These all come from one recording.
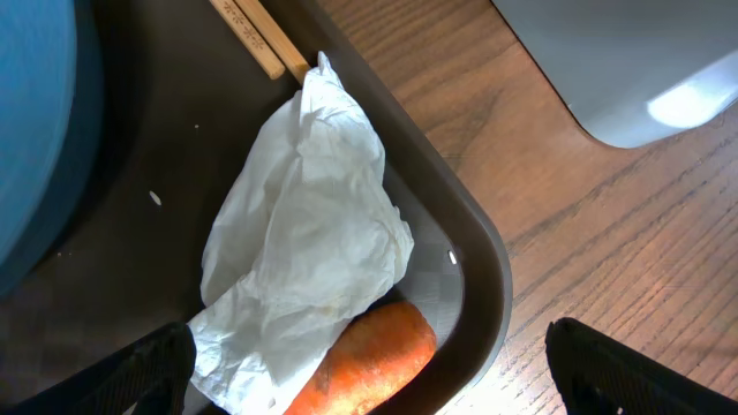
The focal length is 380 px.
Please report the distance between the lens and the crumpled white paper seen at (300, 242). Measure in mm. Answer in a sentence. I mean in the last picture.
The z-distance from the camera to the crumpled white paper seen at (300, 242) is 125 millimetres.
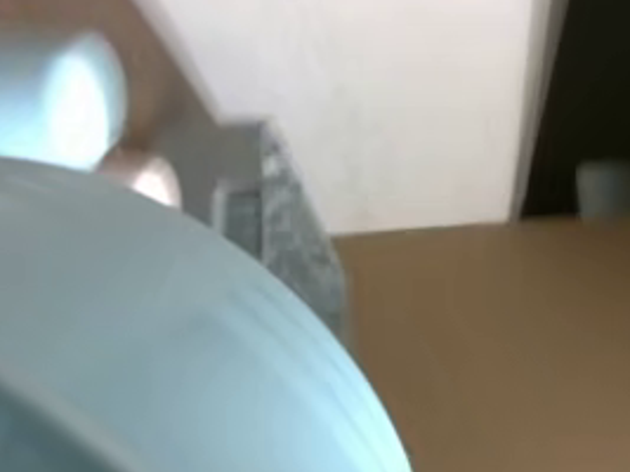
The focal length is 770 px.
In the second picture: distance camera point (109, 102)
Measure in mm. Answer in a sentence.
The range from the camera to point (109, 102) is 400 millimetres.
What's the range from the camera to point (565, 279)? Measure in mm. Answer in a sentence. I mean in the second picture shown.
The depth at point (565, 279) is 1160 millimetres.
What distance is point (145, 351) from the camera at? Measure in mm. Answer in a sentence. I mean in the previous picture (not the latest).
The distance between the camera and point (145, 351) comes out to 75 millimetres.
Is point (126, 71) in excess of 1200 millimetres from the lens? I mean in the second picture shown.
no
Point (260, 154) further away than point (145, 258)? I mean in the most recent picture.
yes
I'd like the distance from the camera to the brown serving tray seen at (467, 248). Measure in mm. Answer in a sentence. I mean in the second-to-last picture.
Along the camera's viewing axis, the brown serving tray seen at (467, 248) is 157 millimetres out.
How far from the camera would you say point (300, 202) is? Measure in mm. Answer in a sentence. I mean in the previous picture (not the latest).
In camera coordinates, point (300, 202) has a depth of 128 millimetres.
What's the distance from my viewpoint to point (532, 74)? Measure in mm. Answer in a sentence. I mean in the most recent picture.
The z-distance from the camera to point (532, 74) is 841 millimetres.
